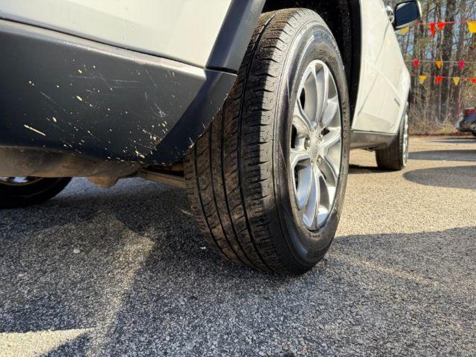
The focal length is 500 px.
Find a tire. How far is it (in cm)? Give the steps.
Location: (264, 151)
Endpoints: (251, 265), (296, 10)
Span in pixels = √((296 − 251)² + (265 − 10)²) = 259 px
Real span ≈ 73.0 cm
Depth = focal length × real span / span in pixels = 500 × 73.0 / 259 = 140.9 cm
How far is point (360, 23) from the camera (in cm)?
195.0
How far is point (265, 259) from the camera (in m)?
1.429
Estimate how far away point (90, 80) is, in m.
1.105
